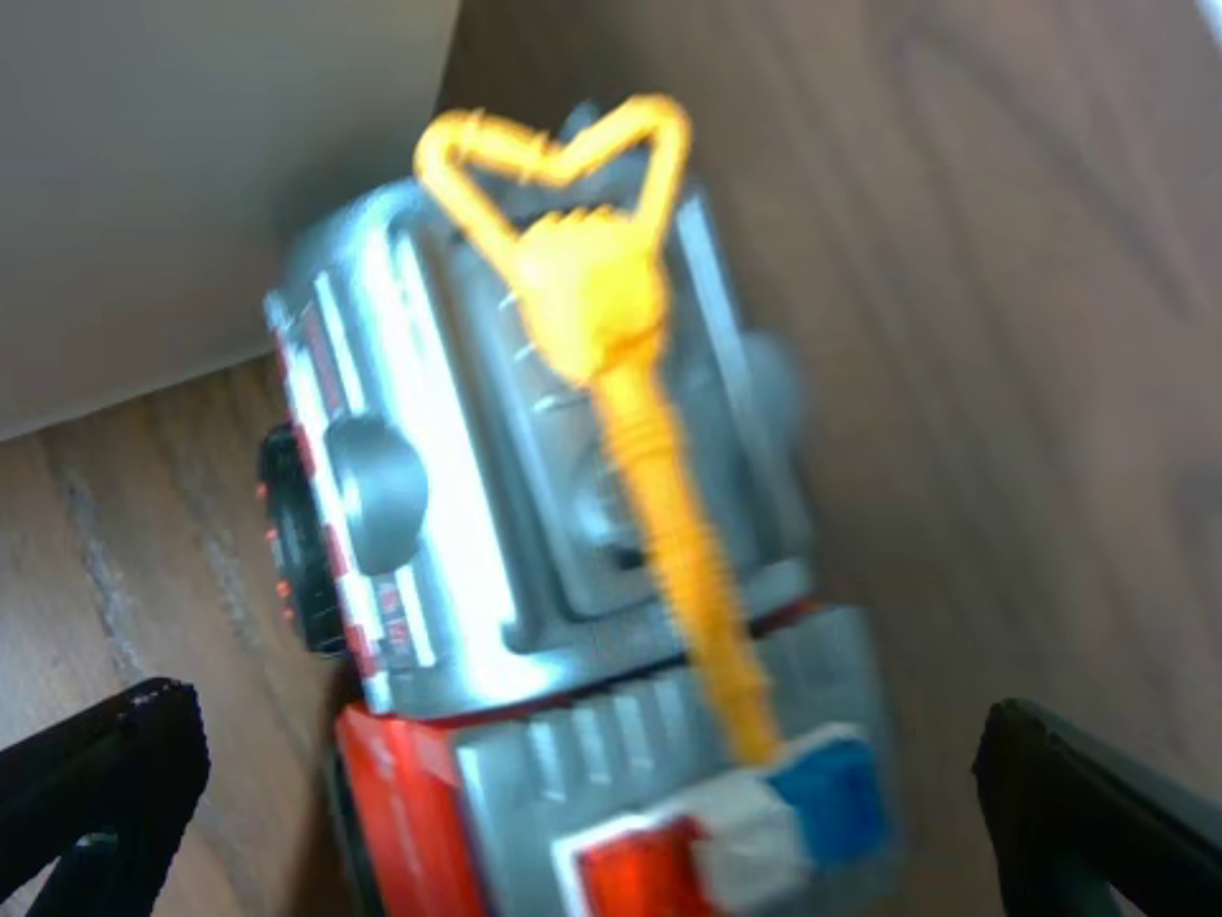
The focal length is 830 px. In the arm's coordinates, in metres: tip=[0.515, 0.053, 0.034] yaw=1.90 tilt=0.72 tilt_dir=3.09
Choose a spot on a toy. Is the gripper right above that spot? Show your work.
Toy: at (579, 816)
Spot straight below the gripper: (580, 758)
Gap right in the image ≈ -0.009 m
Gap up in the image ≈ -0.001 m
Image right, in the arm's axes = (cos(yaw), sin(yaw)) = (cos(1.90), sin(1.90)) = (-0.323, 0.946)
Image up, in the arm's axes = (-sin(yaw), cos(yaw)) = (-0.946, -0.323)
Move = gap right · image right + gap up · image up = -0.009 · (-0.323, 0.946) + (-0.001) · (-0.946, -0.323) = (0.004, -0.008) m
New position = tip + move = (0.515, 0.053) + (0.004, -0.008) = (0.519, 0.045) m
Length of the move = √(0.004² + (-0.008)²) = 0.009 m
Lined up (within 0.02 m)? 0.009 < 0.02, so yes
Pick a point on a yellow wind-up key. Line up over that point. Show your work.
Yellow wind-up key: at (658, 487)
Spot straight below the gripper: (580, 758)
Gap right in the image ≈ -0.004 m
Gap up in the image ≈ 0.027 m
Image right, in the arm's axes = (cos(yaw), sin(yaw)) = (cos(1.90), sin(1.90)) = (-0.323, 0.946)
Image up, in the arm's axes = (-sin(yaw), cos(yaw)) = (-0.946, -0.323)
Move = gap right · image right + gap up · image up = -0.004 · (-0.323, 0.946) + 0.027 · (-0.946, -0.323) = (-0.024, -0.013) m
New position = tip + move = (0.515, 0.053) + (-0.024, -0.013) = (0.491, 0.040) m
Length of the move = √((-0.024)² + (-0.013)²) = 0.027 m
Lined up already (within 0.02 m)? 0.027 ≥ 0.02, so no
